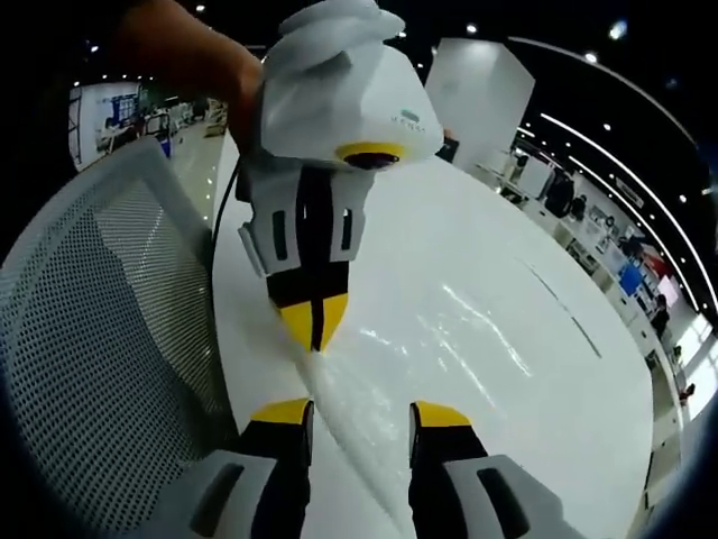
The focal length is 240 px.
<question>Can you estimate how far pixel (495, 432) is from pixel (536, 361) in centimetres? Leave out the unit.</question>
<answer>14.4</answer>
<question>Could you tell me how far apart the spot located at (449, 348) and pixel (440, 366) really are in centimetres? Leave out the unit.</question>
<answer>2.7</answer>
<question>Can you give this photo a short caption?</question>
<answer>Handheld gripper device over a table in an open office</answer>
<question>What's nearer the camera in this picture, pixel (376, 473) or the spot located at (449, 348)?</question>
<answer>pixel (376, 473)</answer>
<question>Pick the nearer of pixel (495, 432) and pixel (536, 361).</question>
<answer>pixel (495, 432)</answer>
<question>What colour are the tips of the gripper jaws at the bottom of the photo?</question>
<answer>The tips of the jaws are yellow.</answer>
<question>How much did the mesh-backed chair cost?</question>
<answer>The photo can't show that.</answer>
